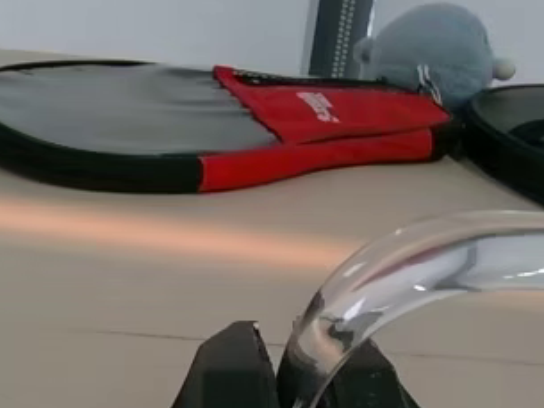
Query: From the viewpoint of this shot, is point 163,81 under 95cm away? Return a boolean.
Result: true
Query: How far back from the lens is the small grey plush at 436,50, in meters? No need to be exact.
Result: about 0.46m
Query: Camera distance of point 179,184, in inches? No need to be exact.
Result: about 12in
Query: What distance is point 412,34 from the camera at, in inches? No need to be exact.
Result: about 19in
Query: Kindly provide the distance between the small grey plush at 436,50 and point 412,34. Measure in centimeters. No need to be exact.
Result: about 2cm
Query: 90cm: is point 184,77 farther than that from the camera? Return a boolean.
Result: false
